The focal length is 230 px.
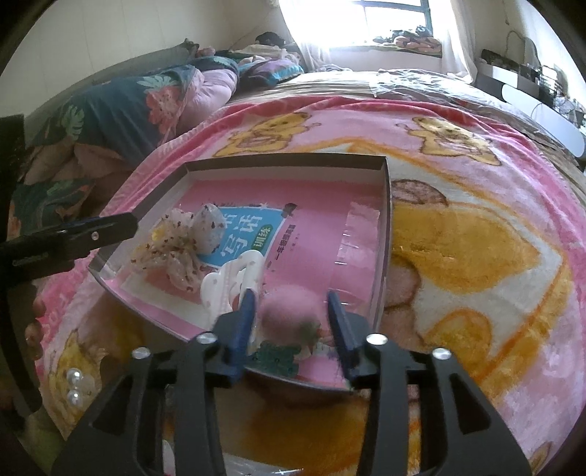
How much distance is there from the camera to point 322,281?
0.171 meters

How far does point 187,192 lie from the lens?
12.71 inches

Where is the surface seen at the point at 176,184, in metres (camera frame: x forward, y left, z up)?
(0.315, 0.181, 0.088)

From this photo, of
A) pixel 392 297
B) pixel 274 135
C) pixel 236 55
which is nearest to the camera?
pixel 392 297

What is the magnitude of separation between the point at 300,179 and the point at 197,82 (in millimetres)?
552

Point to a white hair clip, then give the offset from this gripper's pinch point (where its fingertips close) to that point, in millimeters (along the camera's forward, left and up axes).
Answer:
(227,286), offset (22, 45, 4)

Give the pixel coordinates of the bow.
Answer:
(183,253)

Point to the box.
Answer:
(386, 220)

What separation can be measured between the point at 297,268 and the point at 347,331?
4.13 inches

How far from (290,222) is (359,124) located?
11.87 inches

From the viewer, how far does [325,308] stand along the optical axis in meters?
0.155

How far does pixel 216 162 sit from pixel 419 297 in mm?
306

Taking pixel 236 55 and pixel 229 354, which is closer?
pixel 229 354

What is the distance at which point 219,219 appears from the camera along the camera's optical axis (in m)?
0.195

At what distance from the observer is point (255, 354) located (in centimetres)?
13.3

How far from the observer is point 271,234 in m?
0.214

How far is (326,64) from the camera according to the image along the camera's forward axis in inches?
75.13

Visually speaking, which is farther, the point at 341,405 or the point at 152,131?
the point at 152,131

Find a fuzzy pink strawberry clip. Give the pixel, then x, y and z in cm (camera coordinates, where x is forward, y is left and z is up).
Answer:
(289,315), at (12.5, 0.1, -4.3)

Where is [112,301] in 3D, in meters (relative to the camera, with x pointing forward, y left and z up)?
(0.196, 0.210, -0.071)

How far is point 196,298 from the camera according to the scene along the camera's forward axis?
18.1cm
